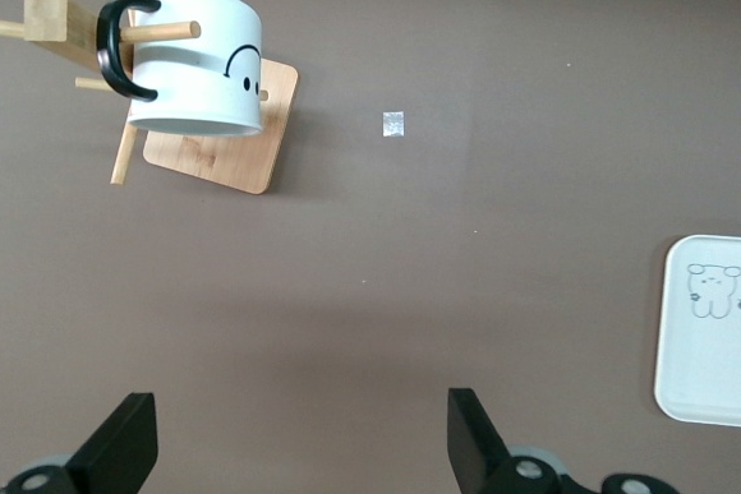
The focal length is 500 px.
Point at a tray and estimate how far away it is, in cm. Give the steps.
Pixel: (699, 336)
Edge pixels: (697, 235), (697, 421)
Size in pixels = 421 - 235 = 186 px
Physical size ≈ 21.9 cm
Distance from the camera = focal length · physical size / size in pixels = 500 · 21.9 / 186 = 58.9 cm
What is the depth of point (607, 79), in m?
0.575
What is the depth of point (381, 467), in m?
0.608
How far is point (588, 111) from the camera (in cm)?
57.8
